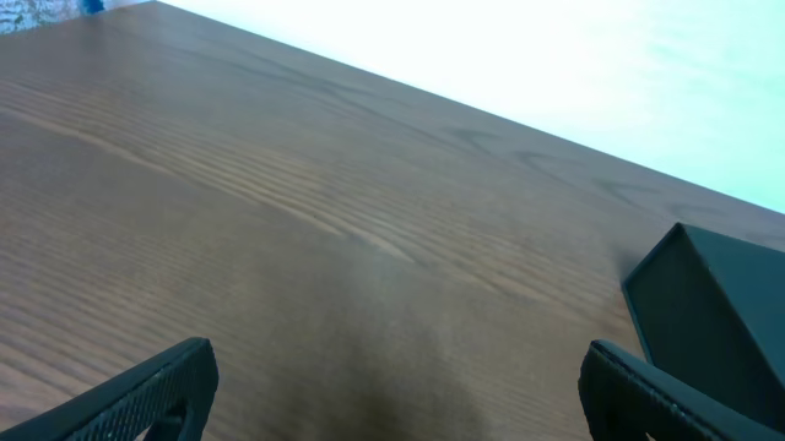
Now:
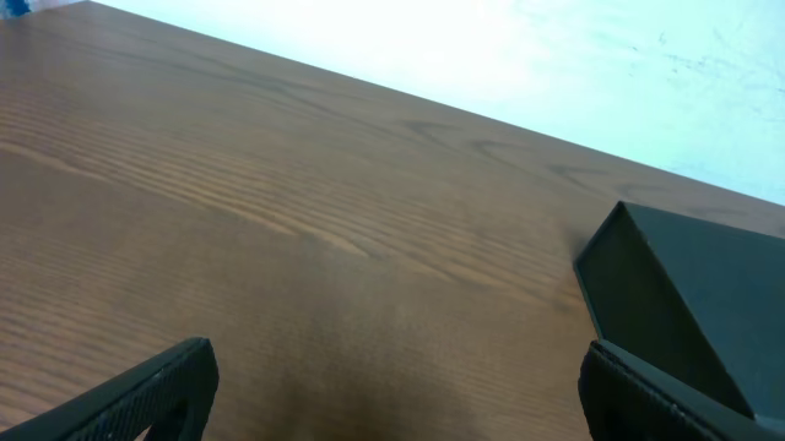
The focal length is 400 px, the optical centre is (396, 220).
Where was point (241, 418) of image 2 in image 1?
[290, 413]
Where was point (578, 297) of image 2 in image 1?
[626, 319]
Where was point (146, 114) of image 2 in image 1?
[206, 110]
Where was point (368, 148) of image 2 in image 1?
[415, 154]
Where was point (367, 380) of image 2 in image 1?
[412, 387]
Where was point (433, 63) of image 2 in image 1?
[483, 71]
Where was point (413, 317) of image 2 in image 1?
[458, 327]
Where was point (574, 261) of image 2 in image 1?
[623, 282]
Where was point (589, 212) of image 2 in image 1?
[639, 231]
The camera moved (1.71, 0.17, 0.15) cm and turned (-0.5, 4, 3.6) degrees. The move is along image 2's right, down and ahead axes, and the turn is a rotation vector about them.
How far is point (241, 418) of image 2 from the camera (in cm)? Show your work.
Match in image 1: (290, 413)
Lens distortion: small
Corrected for the turn = (290, 413) rotated by (0.5, -4, -3.6) degrees = (273, 420)
Parallax in x = 273 - 241 = 32 px
Pixels from centre = 273 - 396 = -123 px
Depth = (focal length × move right - pixels from centre × move ahead) / parallax = (400 × 1.71 - (-123) × 0.15) / 32 = (684 - (-18.45)) / 32 = 702.45 / 32 = 22.0 cm
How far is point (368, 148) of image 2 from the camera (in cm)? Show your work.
Match in image 1: (415, 154)
Lens distortion: small
Corrected for the turn = (415, 154) rotated by (0.5, -4, -3.6) degrees = (383, 150)
Parallax in x = 383 - 368 = 15 px
Pixels from centre = 383 - 396 = -13 px
Depth = (focal length × move right - pixels from centre × move ahead) / parallax = (400 × 1.71 - (-13) × 0.15) / 15 = (684 - (-1.95)) / 15 = 685.95 / 15 = 45.7 cm
